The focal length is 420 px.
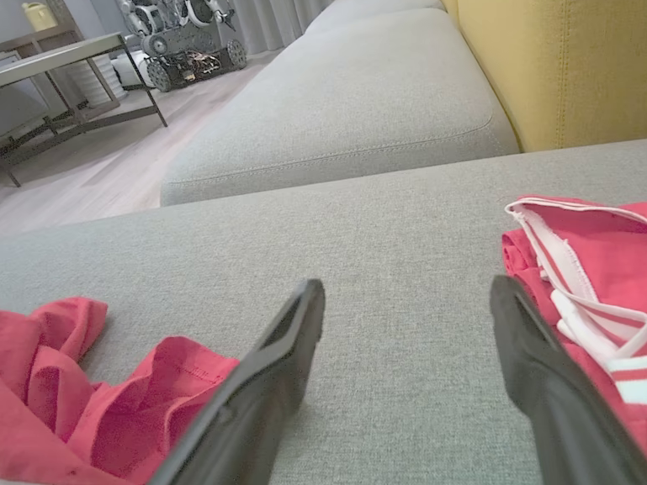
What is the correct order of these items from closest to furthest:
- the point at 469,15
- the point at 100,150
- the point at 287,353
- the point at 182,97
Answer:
the point at 287,353 < the point at 469,15 < the point at 100,150 < the point at 182,97

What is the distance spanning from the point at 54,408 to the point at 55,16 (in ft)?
11.551

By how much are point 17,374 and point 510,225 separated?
29.1cm

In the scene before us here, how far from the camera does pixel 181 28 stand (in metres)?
3.213

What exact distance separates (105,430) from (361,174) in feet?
1.490

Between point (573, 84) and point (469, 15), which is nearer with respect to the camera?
point (573, 84)

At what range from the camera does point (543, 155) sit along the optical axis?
36.9 centimetres

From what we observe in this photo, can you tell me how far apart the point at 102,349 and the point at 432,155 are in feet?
1.433

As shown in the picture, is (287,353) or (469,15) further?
(469,15)

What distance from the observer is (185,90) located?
3119 mm

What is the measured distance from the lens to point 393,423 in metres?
0.185

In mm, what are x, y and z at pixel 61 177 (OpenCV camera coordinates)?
(-1154, -287, 2088)

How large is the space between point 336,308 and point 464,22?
1.108 metres

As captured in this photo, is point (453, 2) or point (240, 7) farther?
point (240, 7)

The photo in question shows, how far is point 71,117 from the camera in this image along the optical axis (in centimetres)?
290.2

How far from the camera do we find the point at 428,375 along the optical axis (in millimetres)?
198

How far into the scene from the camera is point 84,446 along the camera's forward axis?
7.51 inches

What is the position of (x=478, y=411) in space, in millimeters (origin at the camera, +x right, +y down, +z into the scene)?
(69, 76, 175)

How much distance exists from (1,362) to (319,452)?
0.164m

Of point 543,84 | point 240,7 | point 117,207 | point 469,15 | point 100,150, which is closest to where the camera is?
point 543,84

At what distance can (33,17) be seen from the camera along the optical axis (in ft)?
9.194

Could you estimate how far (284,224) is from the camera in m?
0.367

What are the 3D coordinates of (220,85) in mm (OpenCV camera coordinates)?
(-658, -1035, 2936)
